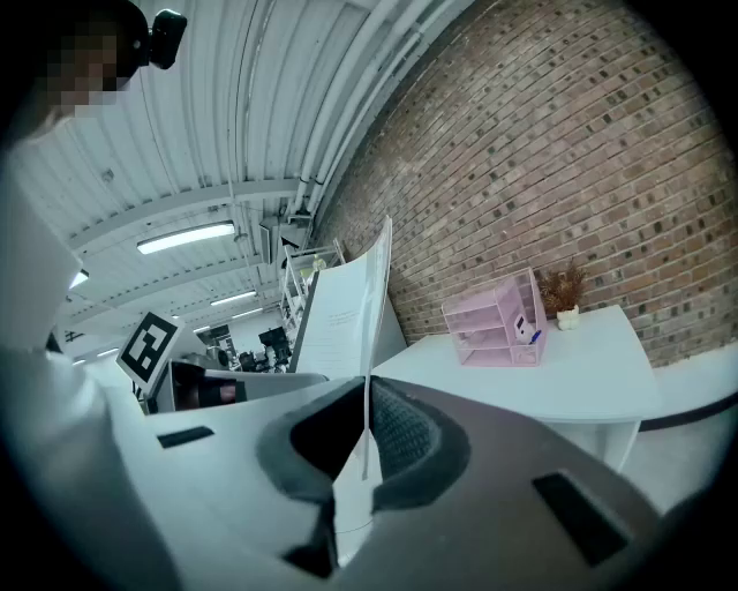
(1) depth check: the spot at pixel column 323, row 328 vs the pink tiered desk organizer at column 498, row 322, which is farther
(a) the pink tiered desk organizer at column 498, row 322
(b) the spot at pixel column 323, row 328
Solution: (a) the pink tiered desk organizer at column 498, row 322
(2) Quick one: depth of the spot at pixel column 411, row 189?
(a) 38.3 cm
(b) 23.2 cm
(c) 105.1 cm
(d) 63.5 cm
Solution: (c) 105.1 cm
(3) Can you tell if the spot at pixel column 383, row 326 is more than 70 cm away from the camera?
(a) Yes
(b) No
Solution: (a) Yes
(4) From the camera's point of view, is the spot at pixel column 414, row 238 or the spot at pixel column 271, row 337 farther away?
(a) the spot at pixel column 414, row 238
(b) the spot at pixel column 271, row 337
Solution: (b) the spot at pixel column 271, row 337
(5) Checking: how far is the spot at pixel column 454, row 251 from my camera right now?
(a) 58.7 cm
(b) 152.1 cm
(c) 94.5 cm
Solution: (c) 94.5 cm
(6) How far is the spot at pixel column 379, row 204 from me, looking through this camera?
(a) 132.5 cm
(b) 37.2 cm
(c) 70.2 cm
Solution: (a) 132.5 cm
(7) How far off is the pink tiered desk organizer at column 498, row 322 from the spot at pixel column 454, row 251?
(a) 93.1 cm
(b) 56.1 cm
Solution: (b) 56.1 cm
